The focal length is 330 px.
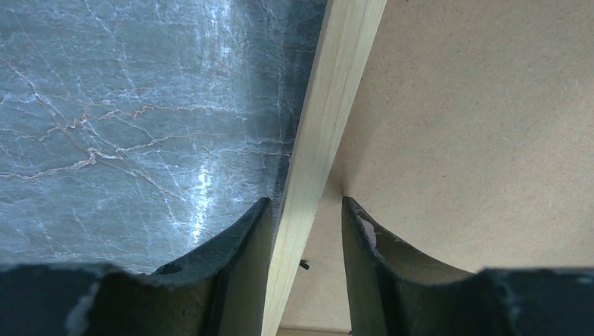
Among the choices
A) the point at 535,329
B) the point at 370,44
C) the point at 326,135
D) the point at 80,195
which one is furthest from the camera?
the point at 80,195

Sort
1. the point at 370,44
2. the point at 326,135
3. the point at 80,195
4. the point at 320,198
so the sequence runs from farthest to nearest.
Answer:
1. the point at 80,195
2. the point at 320,198
3. the point at 326,135
4. the point at 370,44

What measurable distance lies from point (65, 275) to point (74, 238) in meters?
0.185

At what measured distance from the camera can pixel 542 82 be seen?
0.116m

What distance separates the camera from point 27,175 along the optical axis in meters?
0.157

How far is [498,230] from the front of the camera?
0.168m

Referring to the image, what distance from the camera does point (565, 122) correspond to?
0.126m

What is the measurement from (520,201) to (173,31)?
170mm

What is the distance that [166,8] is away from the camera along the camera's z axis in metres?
0.109

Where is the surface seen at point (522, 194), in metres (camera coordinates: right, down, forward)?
(0.108, 0.013, 0.151)

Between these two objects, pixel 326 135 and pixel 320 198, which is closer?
pixel 326 135

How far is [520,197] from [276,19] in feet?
0.455

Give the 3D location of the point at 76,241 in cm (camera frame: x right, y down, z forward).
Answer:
(-12.4, 4.2, 18.9)

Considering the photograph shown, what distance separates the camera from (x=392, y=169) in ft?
0.469

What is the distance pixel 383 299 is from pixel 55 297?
0.053 m

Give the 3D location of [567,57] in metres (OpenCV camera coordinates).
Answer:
(0.095, -0.039, 0.110)

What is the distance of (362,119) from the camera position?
0.419ft

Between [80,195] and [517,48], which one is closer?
[517,48]

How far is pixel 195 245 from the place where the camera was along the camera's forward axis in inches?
7.54

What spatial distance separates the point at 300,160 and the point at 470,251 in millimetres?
118

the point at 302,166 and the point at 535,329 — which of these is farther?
the point at 302,166

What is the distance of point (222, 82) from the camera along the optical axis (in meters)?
0.126
